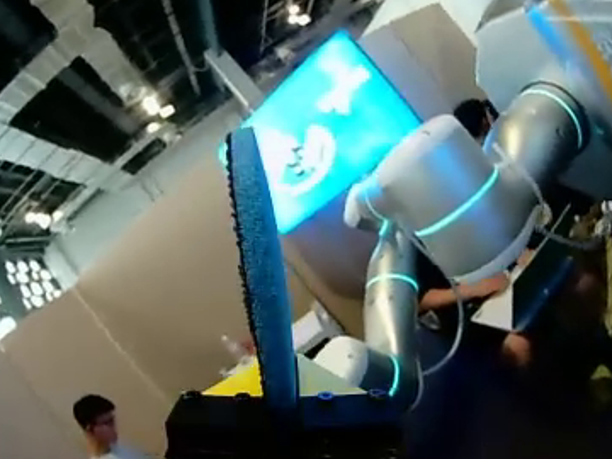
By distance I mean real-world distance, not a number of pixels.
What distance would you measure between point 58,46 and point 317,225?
11.441 ft

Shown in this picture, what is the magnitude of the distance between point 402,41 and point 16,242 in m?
7.512

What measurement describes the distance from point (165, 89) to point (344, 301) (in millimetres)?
5529

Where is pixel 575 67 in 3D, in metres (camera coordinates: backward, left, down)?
(-0.334, -0.355, -0.206)

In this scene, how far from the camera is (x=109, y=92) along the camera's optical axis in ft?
16.210

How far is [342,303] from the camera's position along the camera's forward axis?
2.435m

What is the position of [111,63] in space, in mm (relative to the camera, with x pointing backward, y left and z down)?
(-3920, 2579, -2208)

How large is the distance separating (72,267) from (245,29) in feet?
19.826

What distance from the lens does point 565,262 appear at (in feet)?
3.236

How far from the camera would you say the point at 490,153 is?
0.388m

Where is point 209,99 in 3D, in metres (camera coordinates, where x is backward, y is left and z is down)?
(-6.961, 1.985, -2.708)

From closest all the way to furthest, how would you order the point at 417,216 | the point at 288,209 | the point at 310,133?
1. the point at 417,216
2. the point at 310,133
3. the point at 288,209

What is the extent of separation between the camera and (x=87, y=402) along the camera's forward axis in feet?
4.912

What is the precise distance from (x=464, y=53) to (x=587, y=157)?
8.321 feet

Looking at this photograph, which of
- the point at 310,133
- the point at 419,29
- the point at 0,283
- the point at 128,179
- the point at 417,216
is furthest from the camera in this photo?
the point at 128,179

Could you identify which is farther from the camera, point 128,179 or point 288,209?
point 128,179

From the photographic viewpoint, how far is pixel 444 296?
4.237ft

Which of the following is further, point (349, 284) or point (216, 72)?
point (216, 72)

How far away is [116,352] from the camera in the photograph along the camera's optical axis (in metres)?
2.397

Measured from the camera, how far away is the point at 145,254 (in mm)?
2367

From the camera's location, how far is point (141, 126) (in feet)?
20.603

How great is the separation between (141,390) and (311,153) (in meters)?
2.155

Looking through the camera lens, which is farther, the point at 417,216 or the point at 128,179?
the point at 128,179
